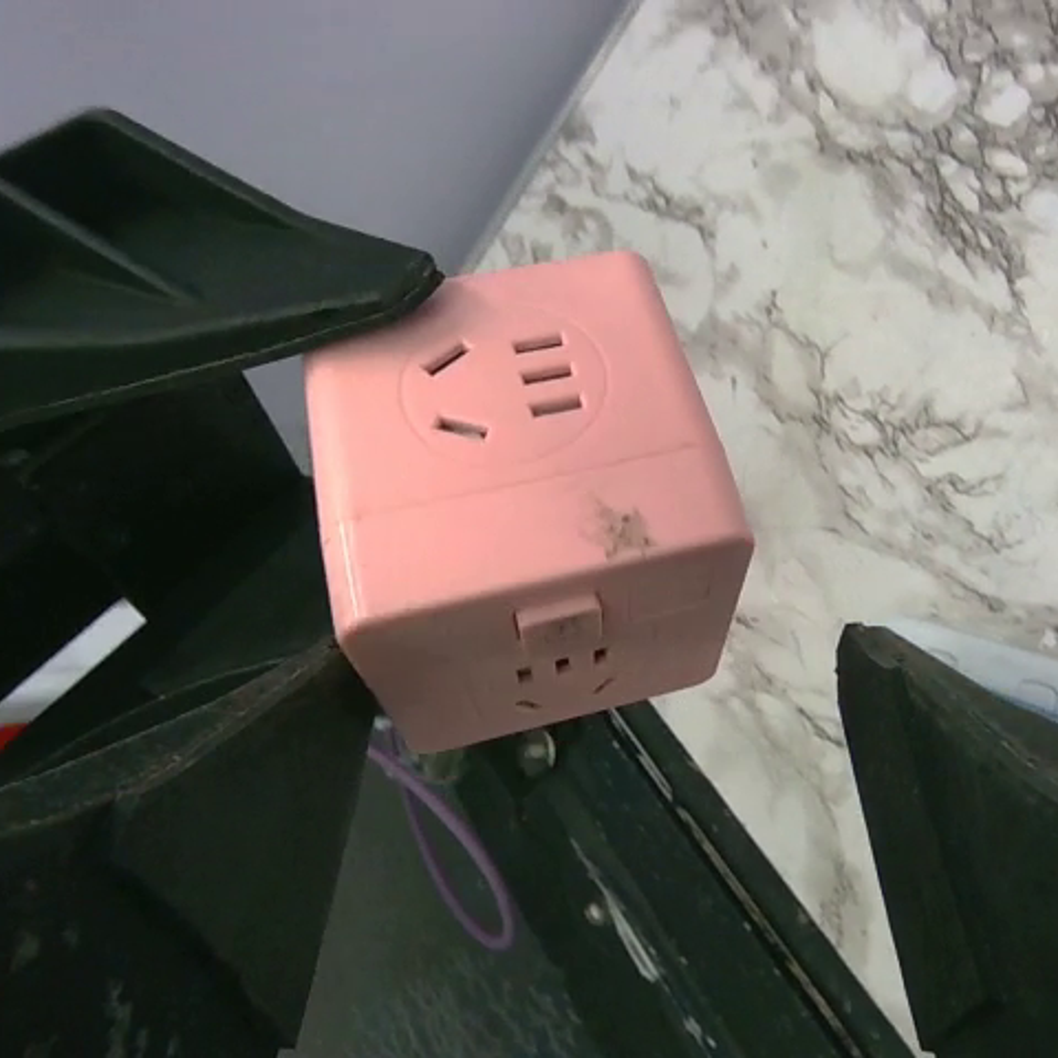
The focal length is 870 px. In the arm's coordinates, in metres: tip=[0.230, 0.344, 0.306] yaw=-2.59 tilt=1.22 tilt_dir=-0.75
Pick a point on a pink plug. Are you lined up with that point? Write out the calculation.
Pink plug: pixel (538, 538)
Where the gripper would land if it went straight down: (612, 648)
Gap right in the picture ~ 0.017 m (measured parallel to the ground, though from here the point appears left of the landing spot)
Gap up in the picture ~ 0.009 m
Picture right, in the arm's axes = (cos(yaw), sin(yaw)) = (cos(-2.59), sin(-2.59)) = (-0.852, -0.524)
Picture up, in the arm's axes = (-sin(yaw), cos(yaw)) = (0.524, -0.852)
Move = gap right * picture right + gap up * picture up = 0.017 * (-0.852, -0.524) + 0.009 * (0.524, -0.852) = (-0.010, -0.017) m
New position = tip + move = (0.230, 0.344) + (-0.010, -0.017) = (0.220, 0.327) m
Length of the move = sqrt((-0.010)**2 + (-0.017)**2) = 0.01972 m
Lined up (within 0.02 m)? 0.01972 < 0.02, so yes
